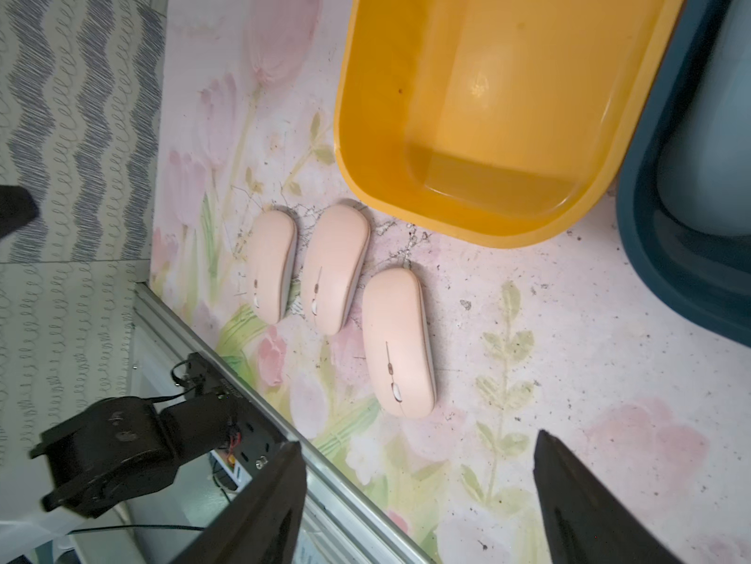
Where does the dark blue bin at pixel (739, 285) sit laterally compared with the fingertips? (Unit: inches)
right: 6.2
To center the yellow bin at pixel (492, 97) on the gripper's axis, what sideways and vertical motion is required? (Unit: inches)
right: 1.9; up: 3.7
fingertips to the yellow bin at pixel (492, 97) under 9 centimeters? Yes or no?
no
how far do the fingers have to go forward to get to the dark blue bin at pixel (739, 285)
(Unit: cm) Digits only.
7.5
